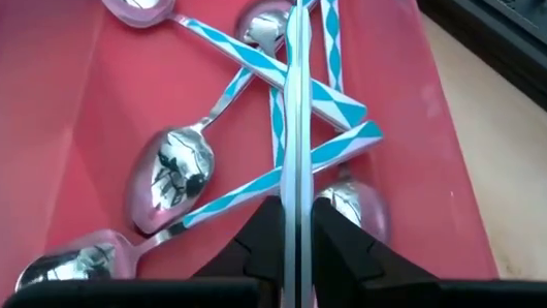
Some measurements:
Input: What's the camera depth reading for the spot at column 36, row 145?
[1] 376 mm
[2] 247 mm
[3] 162 mm
Output: [3]
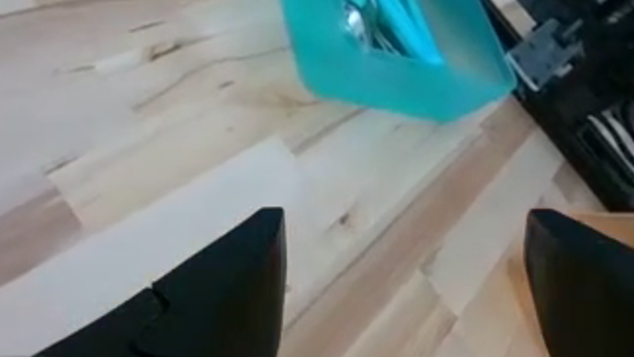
Input: What's the camera depth reading for the spot at column 408, row 69?
[1] 456 mm
[2] 300 mm
Output: [1]
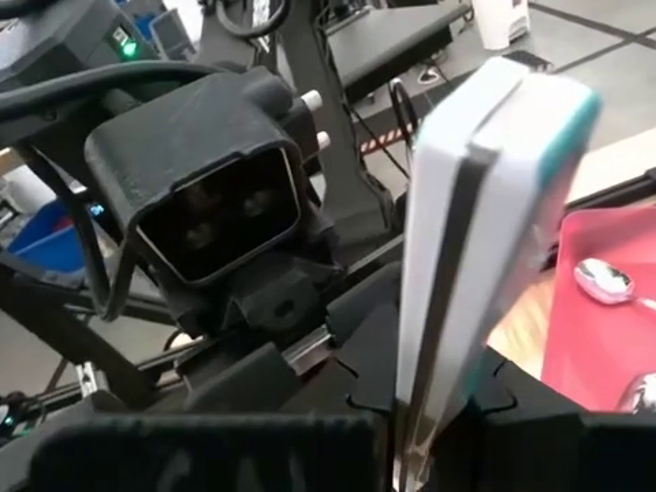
Input: What's the camera depth reading for the spot at column 131, row 56?
[1] 53 mm
[2] 92 mm
[3] 285 mm
[4] 162 mm
Output: [4]
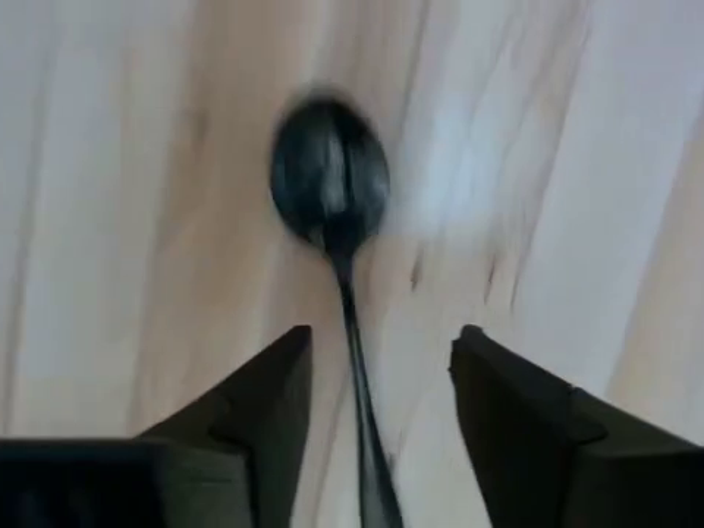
Input: What's the camera depth reading for the spot at column 478, row 167?
[1] 251 mm
[2] 166 mm
[3] 569 mm
[4] 378 mm
Output: [2]
